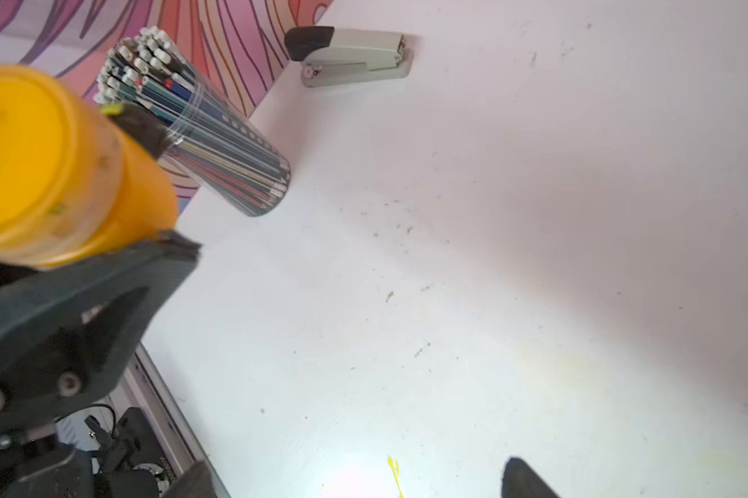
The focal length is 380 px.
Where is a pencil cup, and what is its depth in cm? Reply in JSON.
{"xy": [218, 146], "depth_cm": 37.4}
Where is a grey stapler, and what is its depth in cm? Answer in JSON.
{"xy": [342, 54], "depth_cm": 43.3}
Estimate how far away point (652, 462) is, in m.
0.242
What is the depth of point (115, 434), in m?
0.426
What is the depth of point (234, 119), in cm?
38.5
